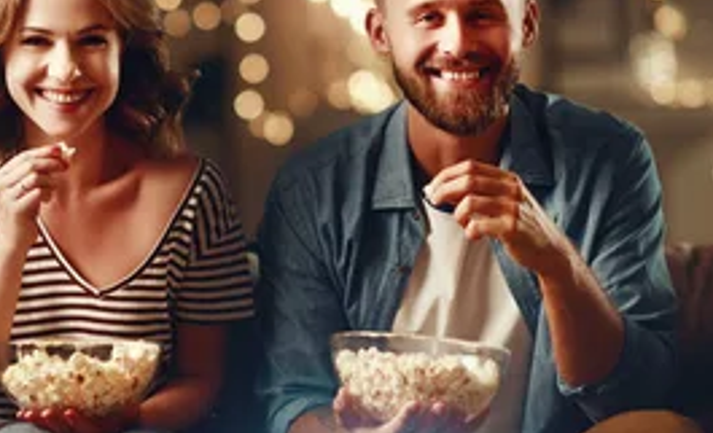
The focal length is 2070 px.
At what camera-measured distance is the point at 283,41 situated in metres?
6.18

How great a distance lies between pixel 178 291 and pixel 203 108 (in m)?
3.49

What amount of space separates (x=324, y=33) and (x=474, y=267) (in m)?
3.66

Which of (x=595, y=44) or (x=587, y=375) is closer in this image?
(x=587, y=375)

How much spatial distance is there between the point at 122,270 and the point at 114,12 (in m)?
0.31

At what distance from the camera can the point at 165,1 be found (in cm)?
589

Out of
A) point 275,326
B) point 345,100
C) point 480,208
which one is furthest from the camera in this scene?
point 345,100

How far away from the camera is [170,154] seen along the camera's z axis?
261 cm

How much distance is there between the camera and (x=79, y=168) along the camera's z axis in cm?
258

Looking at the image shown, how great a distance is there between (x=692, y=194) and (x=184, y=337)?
11.7 feet

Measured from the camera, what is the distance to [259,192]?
240 inches

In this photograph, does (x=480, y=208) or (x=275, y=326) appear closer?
(x=480, y=208)

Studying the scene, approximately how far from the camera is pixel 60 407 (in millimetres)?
2188

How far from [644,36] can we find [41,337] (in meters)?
3.86

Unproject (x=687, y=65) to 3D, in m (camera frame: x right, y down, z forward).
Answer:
(0.98, -0.45, 6.22)

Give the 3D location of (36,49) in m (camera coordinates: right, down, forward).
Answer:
(-0.38, -0.20, 2.44)

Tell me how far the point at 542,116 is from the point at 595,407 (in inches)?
16.9

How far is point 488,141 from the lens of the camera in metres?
2.61

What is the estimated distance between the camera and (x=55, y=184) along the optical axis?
255cm

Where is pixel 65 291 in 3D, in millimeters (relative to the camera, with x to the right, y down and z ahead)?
(-350, 91, 2484)

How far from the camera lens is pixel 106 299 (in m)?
2.47

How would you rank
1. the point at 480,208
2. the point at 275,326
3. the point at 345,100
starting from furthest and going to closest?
the point at 345,100, the point at 275,326, the point at 480,208

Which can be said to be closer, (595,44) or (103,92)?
(103,92)
